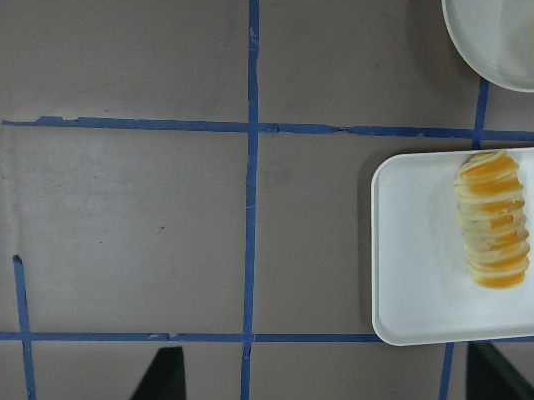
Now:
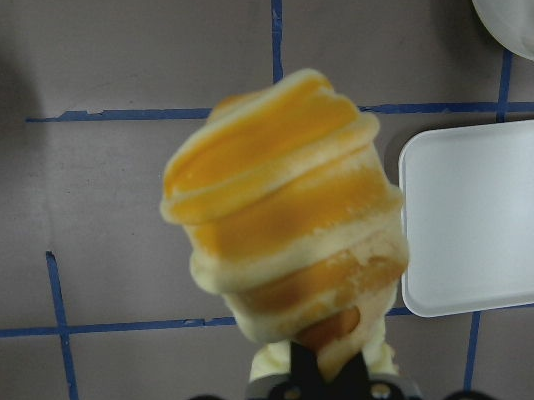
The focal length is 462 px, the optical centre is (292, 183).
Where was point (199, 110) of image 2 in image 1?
[173, 122]
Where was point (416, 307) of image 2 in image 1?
[386, 334]
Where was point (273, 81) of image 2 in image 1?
[248, 97]
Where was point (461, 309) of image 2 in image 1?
[435, 339]
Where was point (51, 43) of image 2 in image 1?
[32, 49]
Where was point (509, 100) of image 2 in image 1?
[485, 128]
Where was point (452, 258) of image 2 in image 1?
[425, 286]
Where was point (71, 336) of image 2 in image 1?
[34, 343]
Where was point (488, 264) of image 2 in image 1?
[462, 294]
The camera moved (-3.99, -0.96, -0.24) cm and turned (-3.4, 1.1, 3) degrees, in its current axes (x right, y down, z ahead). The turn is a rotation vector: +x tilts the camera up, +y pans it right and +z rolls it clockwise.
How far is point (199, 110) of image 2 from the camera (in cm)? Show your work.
Match in image 1: (173, 122)
Lens distortion: small
With the camera's turn undone = (173, 122) rotated by (3.4, -1.1, -3) degrees = (159, 100)
Parallax in x = 159 − 199 = -40 px
Pixels from centre = 159 − 292 = -133 px
Depth = (focal length × move right − pixels from centre × move ahead) ÷ parallax = (462 × (-3.99) − (-133) × (-0.24)) ÷ (-40) = (-1843.38 − 31.92) ÷ (-40) = -1875.3 ÷ (-40) = 46.9 cm
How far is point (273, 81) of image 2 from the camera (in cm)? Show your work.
Match in image 1: (248, 97)
Lens distortion: small
With the camera's turn undone = (248, 97) rotated by (3.4, -1.1, -3) degrees = (233, 71)
Parallax in x = 233 − 273 = -40 px
Pixels from centre = 233 − 292 = -59 px
Depth = (focal length × move right − pixels from centre × move ahead) ÷ parallax = (462 × (-3.99) − (-59) × (-0.24)) ÷ (-40) = (-1843.38 − 14.16) ÷ (-40) = -1857.54 ÷ (-40) = 46.4 cm
